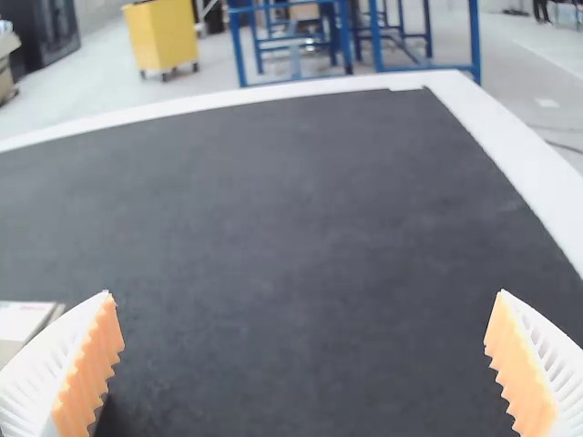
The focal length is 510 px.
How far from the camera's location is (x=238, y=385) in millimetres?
344

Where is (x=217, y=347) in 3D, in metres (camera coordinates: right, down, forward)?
(-0.064, 0.092, 0.381)

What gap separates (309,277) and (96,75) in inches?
229.38

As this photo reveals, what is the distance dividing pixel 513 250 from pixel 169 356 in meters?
0.324

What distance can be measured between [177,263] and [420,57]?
11.216ft

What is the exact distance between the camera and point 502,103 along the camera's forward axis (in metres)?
3.153

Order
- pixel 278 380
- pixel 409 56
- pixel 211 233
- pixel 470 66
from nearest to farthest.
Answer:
pixel 278 380 → pixel 211 233 → pixel 470 66 → pixel 409 56

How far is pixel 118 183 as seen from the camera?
2.269 ft

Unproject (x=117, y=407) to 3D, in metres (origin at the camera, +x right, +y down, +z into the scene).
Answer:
(-0.135, 0.133, 0.331)

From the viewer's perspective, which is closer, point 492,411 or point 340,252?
point 492,411

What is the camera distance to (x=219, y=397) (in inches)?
13.21

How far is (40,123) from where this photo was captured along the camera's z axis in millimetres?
4034

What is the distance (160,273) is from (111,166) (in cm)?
35.8

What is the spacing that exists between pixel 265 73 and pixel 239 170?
3.661m

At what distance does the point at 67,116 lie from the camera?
4039 mm

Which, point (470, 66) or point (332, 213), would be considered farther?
point (470, 66)

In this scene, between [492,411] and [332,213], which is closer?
[492,411]

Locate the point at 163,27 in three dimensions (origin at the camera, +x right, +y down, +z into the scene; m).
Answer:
(-1.295, -1.940, 4.307)

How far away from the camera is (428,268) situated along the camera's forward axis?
436 millimetres

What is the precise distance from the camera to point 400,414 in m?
0.304

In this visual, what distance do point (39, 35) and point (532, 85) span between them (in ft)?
21.477

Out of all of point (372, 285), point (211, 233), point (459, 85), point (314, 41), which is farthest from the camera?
point (314, 41)

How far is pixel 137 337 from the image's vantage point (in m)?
0.398
